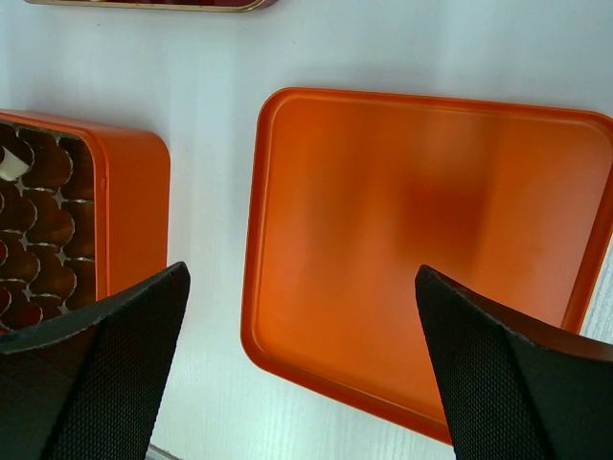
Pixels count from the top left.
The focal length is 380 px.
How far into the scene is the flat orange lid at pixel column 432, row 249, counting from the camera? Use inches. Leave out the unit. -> 8.1
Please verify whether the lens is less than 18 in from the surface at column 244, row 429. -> yes
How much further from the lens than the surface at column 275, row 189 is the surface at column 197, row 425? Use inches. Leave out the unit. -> 3.0
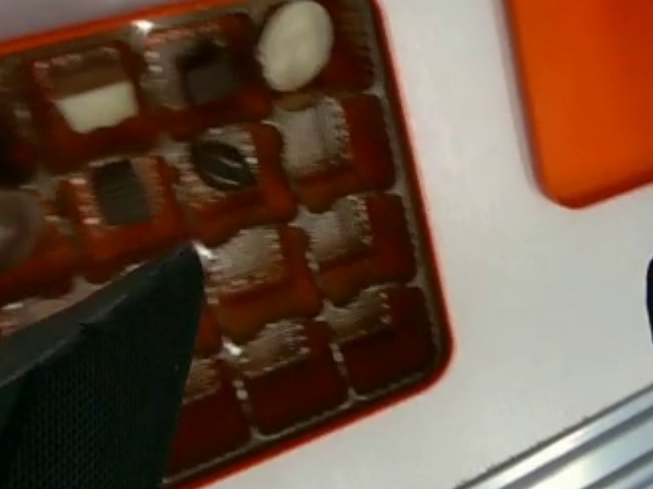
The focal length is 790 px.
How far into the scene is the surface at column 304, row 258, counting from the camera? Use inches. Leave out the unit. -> 14.2
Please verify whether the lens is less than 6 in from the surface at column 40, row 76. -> no
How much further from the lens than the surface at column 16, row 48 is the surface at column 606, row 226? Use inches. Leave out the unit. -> 6.0
